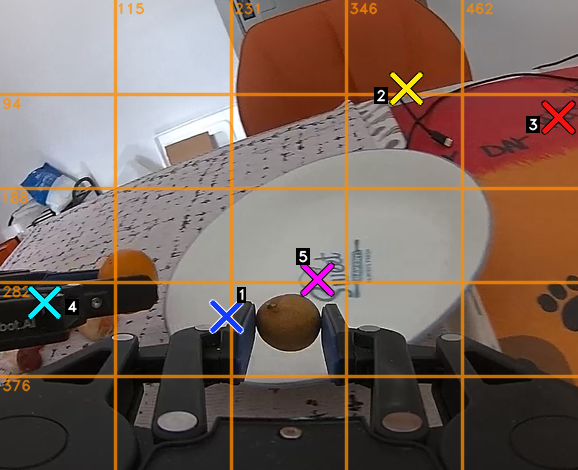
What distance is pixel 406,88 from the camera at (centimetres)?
72.5 centimetres
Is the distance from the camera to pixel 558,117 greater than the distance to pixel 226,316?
Yes
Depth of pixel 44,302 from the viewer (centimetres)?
12.7 centimetres
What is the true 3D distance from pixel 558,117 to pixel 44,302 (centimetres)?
46.0 centimetres
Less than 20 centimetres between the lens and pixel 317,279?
No
